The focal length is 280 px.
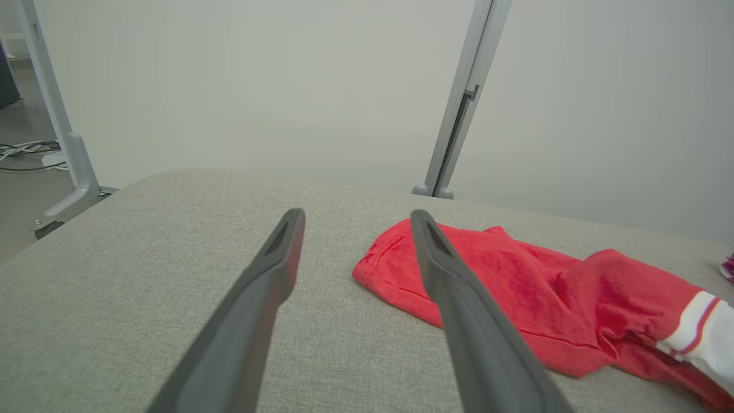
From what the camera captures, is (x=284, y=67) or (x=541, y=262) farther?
(x=284, y=67)

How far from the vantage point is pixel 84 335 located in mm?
192

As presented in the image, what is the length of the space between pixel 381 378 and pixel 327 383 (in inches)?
1.45

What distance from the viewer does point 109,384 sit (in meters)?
0.17

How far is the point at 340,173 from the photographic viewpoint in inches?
31.00

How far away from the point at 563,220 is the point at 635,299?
256 mm

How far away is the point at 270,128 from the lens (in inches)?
29.29

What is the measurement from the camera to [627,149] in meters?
0.69

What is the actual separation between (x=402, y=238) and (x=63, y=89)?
1042 mm

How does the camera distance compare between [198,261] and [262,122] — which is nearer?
[198,261]

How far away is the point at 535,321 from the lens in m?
0.23

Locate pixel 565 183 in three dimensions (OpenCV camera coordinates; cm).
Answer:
(52.9, -3.2, 74.5)

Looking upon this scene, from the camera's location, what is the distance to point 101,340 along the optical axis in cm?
19.0

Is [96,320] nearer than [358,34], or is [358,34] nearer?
[96,320]

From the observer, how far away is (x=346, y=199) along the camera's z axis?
16.07 inches

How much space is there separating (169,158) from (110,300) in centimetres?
73.3

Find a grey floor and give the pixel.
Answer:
(23, 206)

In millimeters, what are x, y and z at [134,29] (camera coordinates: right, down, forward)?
(-557, -397, 654)
